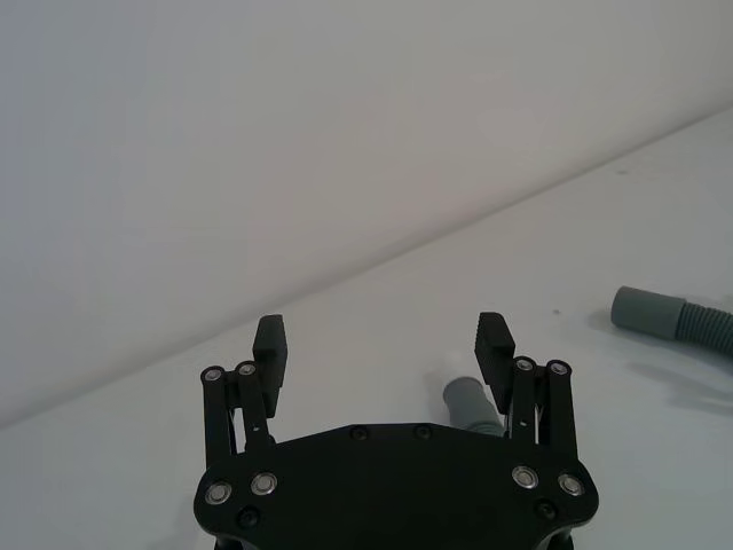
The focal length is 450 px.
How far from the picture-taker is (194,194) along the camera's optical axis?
1.100 feet

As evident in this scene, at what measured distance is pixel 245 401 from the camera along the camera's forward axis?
134mm

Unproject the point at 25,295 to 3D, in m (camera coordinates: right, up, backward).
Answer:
(-0.230, -0.012, -0.301)

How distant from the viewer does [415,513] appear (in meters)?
0.09

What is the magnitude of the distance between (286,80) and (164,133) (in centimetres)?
9.9

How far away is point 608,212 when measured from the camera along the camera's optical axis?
1.585ft

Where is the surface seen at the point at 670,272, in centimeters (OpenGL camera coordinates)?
(26.2, 0.4, -38.3)

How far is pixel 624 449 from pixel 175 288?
1.064ft

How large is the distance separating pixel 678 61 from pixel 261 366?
0.70 metres

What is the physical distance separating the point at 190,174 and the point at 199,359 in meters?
0.14

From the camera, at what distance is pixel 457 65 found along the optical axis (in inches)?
16.50

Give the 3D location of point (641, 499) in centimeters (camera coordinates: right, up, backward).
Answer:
(13.8, -11.1, -22.3)

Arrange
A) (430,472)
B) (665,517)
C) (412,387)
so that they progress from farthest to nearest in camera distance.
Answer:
(412,387)
(665,517)
(430,472)

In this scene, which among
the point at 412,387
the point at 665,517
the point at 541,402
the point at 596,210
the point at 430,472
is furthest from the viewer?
the point at 596,210

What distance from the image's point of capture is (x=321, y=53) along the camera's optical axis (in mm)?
346

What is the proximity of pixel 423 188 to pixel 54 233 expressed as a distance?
0.32 meters

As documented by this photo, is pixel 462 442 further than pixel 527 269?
No

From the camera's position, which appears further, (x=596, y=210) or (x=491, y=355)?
(x=596, y=210)

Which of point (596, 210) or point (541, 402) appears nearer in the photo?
point (541, 402)

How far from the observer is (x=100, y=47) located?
0.27m

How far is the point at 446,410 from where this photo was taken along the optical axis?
281 mm

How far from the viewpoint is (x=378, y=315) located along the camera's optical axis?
0.37m
